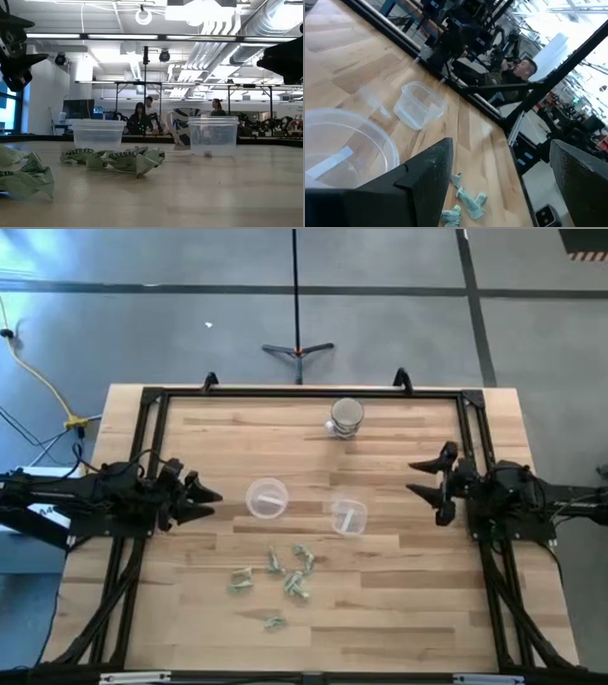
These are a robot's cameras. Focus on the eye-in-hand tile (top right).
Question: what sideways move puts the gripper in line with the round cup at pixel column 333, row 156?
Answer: Something like 19.2 cm left.

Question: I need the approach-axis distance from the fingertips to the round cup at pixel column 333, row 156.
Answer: I'd say 11.3 cm.

